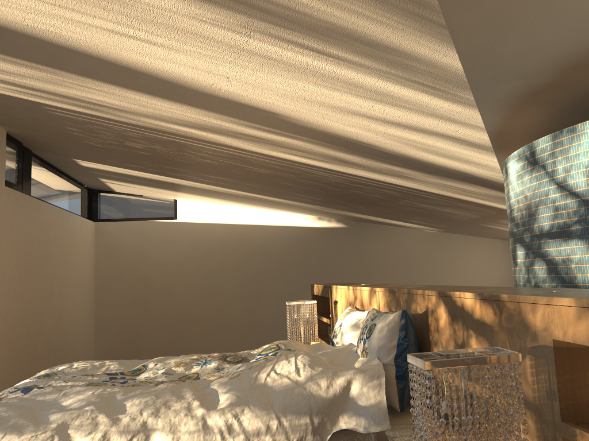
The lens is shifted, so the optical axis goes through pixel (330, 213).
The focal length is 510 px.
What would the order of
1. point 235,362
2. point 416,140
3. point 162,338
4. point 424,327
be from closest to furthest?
1. point 424,327
2. point 235,362
3. point 416,140
4. point 162,338

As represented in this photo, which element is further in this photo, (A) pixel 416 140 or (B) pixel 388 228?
(B) pixel 388 228

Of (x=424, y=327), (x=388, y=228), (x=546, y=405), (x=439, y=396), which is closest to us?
(x=439, y=396)

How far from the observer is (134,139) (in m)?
4.33

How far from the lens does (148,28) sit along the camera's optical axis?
7.67 ft

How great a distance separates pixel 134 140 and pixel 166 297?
135 inches

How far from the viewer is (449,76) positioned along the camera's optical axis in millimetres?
2509

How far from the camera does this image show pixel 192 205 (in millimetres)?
7425

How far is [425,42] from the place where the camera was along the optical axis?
220 cm

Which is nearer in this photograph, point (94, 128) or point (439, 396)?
point (439, 396)

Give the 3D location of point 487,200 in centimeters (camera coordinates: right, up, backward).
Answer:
(165, 13, -532)

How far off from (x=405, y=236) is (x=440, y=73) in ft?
18.3

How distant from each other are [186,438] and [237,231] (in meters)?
5.75

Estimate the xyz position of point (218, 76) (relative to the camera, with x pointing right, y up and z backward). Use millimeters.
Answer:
(-612, 752, -2802)

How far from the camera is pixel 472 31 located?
2107mm

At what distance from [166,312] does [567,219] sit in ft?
19.6

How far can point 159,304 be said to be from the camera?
7165 mm

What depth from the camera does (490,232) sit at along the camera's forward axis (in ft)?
24.6

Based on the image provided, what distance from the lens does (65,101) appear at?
138 inches

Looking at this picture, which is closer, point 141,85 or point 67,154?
point 141,85

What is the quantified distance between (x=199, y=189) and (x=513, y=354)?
18.6ft

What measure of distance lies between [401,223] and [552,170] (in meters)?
4.90

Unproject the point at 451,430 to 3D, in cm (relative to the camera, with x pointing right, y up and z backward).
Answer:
(27, -49, -114)
